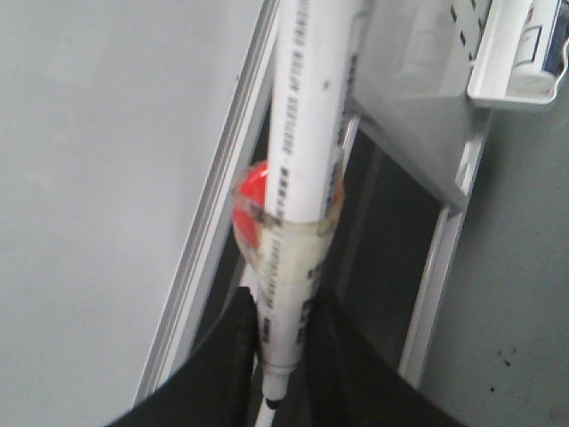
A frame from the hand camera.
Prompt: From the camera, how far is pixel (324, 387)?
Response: 8.5 cm.

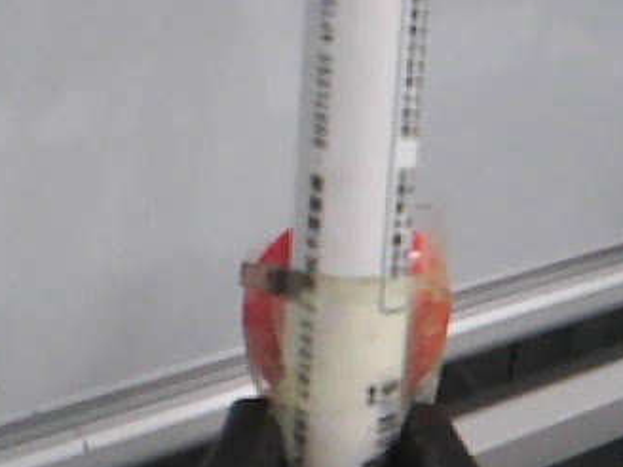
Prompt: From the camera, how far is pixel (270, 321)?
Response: 11.5 cm.

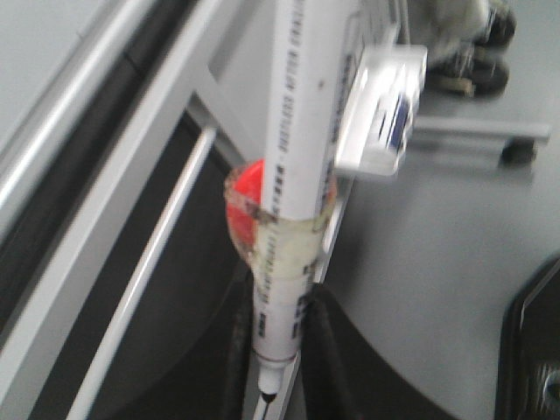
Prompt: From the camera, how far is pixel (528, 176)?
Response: 96.5 cm.

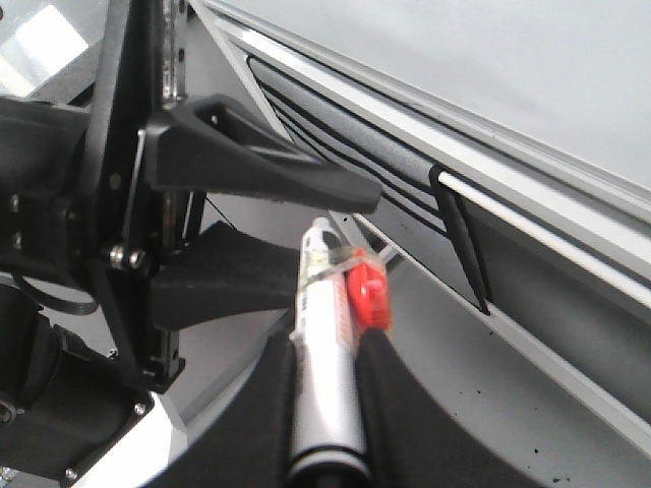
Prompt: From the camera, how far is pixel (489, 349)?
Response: 105.9 cm.

